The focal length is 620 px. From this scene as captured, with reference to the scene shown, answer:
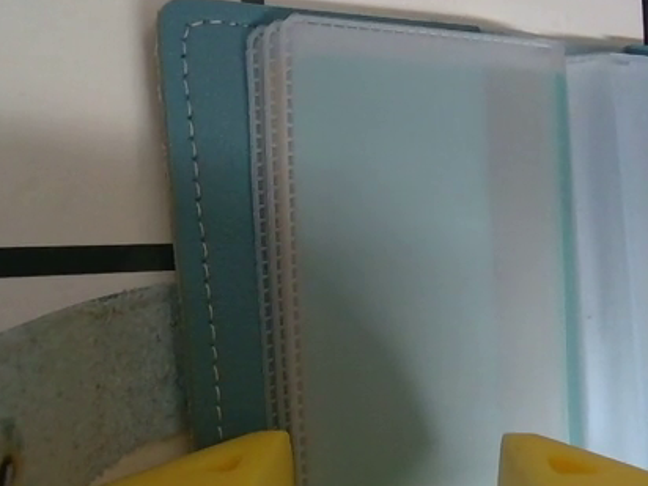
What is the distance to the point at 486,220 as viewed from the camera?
107 mm

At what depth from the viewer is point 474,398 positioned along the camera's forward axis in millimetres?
106

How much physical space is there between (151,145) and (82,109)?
10 millimetres

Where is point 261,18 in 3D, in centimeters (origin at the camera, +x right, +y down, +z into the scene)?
(-0.9, -3.4, 9.6)

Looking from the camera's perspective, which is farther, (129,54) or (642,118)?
(642,118)

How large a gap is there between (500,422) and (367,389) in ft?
0.093

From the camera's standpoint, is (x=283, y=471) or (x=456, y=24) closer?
(x=283, y=471)

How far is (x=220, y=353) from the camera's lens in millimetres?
91

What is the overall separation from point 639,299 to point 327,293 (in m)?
0.071

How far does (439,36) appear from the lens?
0.343 ft

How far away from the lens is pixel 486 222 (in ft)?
0.350

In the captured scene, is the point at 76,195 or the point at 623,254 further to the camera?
the point at 623,254

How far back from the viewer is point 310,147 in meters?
0.094

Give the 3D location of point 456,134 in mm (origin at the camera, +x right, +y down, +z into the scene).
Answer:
(23, -19, 105)

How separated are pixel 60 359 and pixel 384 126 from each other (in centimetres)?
5.7

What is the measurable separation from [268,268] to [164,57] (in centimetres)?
3.3

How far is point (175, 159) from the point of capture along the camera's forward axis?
0.293 ft

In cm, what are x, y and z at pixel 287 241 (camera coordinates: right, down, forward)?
(-0.5, 0.0, 9.3)

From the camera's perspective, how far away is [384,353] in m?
0.099

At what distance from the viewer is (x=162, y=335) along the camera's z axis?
0.091 meters
